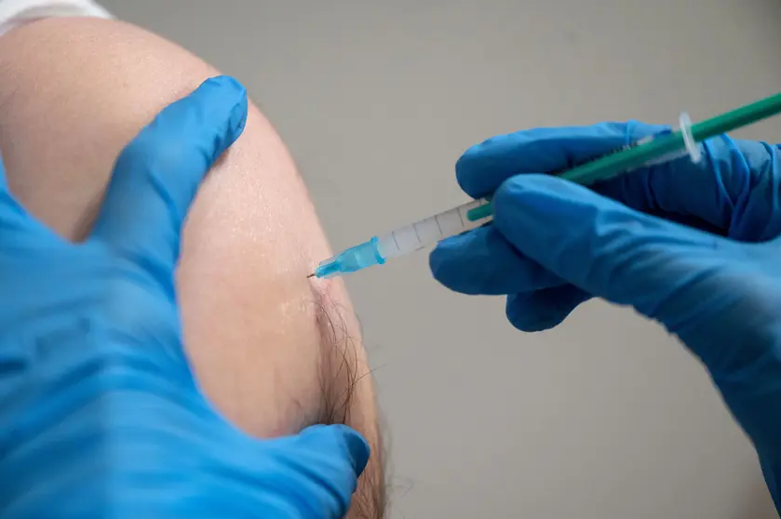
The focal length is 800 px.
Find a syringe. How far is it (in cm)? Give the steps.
Location: (403, 239)
Edge pixels: (308, 276), (487, 202)
Size in the image = √((487 − 308)² + (276 − 202)²) = 194 px
Actual size ≈ 5.6 cm
Distance = focal length × actual size / size in the image = 800 × 5.6 / 194 = 23.1 cm
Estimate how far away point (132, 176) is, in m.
0.198
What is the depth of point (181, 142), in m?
0.205
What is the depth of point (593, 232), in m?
0.203
